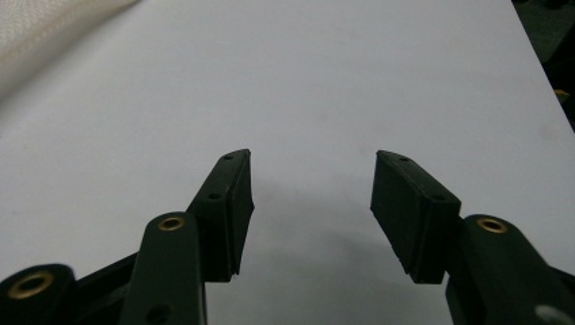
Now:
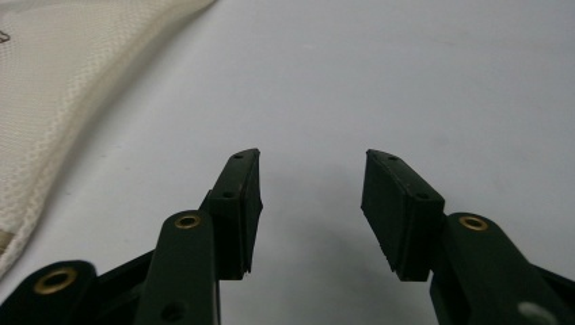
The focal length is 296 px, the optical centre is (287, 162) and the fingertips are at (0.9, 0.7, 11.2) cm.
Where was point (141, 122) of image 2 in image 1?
[47, 105]
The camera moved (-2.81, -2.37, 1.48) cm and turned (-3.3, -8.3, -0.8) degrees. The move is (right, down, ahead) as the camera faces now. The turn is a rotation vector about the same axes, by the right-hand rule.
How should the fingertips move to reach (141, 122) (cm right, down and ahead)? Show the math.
Same point in image 1: (47, 105)
Lens distortion: small
Without the rotation = (47, 105) rotated by (3.3, 8.3, 0.8) degrees = (109, 91)
Shift in x = 109 - 141 = -32 px
Pixels from centre = 109 - 287 = -178 px
Depth = (focal length * move right - pixels from centre * move ahead) / shift = (296 * (-2.81) - (-178) * 1.48) / (-32) = (-831.76 - (-263.44)) / (-32) = -568.32 / (-32) = 17.8 cm
Right of the camera = (x - centre x) * depth / focal length = (141 - 287) * 17.8 / 296 = -8.8 cm
Down from the camera = (y - centre y) * depth / focal length = (122 - 162) * 17.8 / 296 = -2.4 cm
Offset = (right, down, depth) - fingertips = (-8.8, -2.4, 17.8) - (0.9, 0.7, 11.2) = (-9.7, -3.1, 6.6) cm
Is that point where the fingertips would close? no
